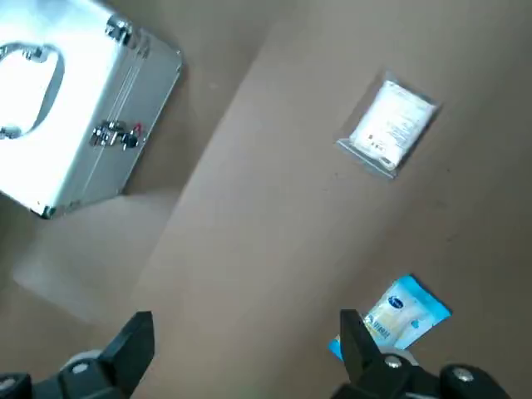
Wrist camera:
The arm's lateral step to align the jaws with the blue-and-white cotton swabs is 20.9 cm right.
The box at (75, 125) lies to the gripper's left.
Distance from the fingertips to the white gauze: 35.8 cm.
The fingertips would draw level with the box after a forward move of 20.9 cm.
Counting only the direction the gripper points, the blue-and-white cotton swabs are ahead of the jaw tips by 32.3 cm.
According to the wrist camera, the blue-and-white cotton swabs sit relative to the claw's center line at 16.5 cm down.
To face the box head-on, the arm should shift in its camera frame up.
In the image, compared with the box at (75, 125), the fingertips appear lower.
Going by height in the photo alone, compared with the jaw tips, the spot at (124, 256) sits higher.
